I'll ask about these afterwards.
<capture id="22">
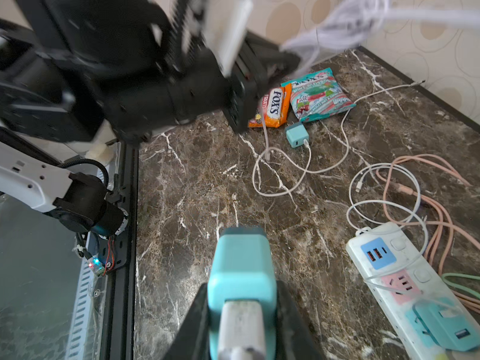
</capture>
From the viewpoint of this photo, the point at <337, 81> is 0.53m away.
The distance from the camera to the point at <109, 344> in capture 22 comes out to 0.35m.
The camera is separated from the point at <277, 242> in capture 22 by 0.36m.
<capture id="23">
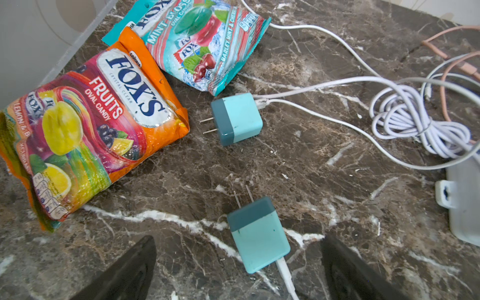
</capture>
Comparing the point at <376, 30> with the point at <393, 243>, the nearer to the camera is the point at <393, 243>.
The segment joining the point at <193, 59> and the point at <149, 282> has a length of 0.18m.
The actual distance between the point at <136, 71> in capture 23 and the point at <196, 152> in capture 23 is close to 0.10m.
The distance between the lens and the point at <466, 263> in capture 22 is 0.28m.
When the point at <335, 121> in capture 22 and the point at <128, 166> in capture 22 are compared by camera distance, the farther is the point at <128, 166> in capture 22.
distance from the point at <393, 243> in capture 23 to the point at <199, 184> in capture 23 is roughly 0.20m
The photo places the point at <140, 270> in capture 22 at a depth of 0.41m.
